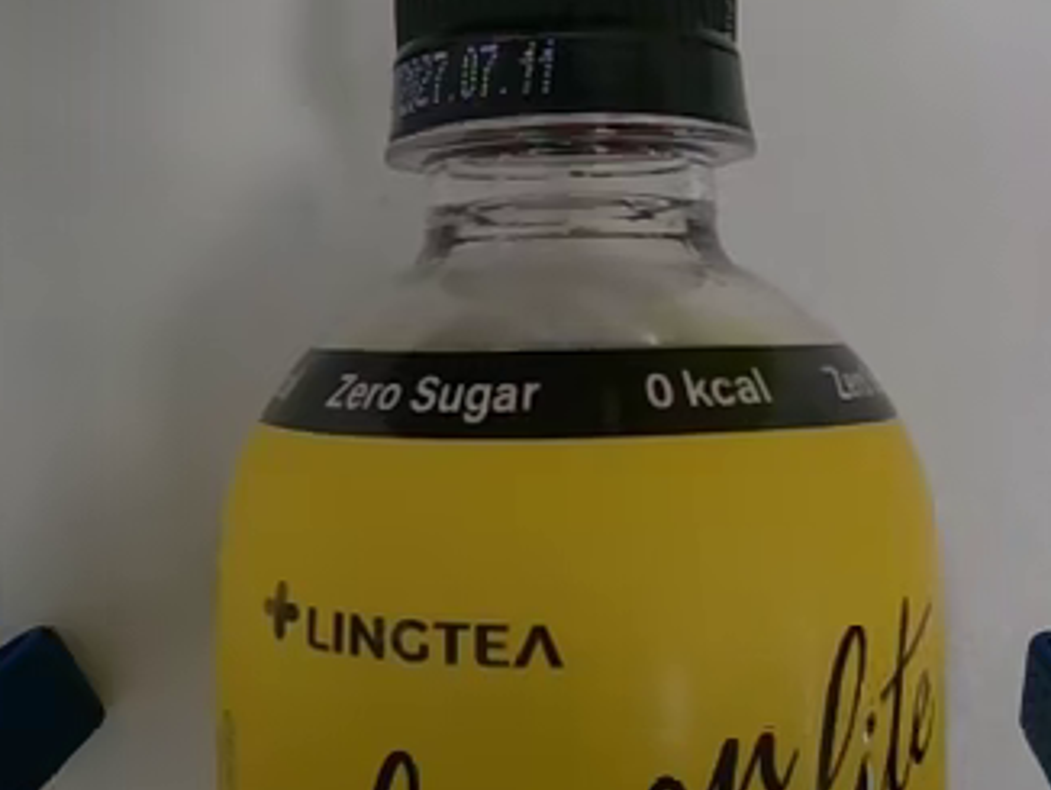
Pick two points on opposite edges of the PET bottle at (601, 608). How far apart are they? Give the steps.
Real size ≈ 5.7 cm
Opposite edges: (216, 616), (941, 602)
Size in pixels = √((941 − 216)² + (616 − 602)²) = 725 px
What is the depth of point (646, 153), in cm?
10.1
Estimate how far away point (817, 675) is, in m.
0.087
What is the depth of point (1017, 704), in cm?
15.5
